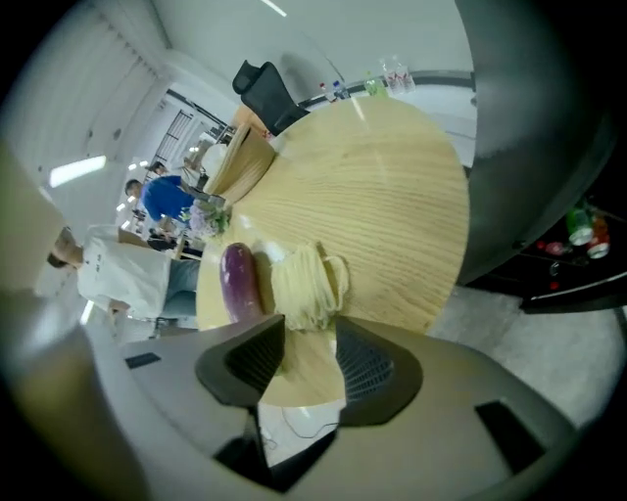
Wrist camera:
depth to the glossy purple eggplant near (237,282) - 15.8 cm
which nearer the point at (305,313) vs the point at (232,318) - the point at (305,313)
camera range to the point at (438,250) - 8.1 cm
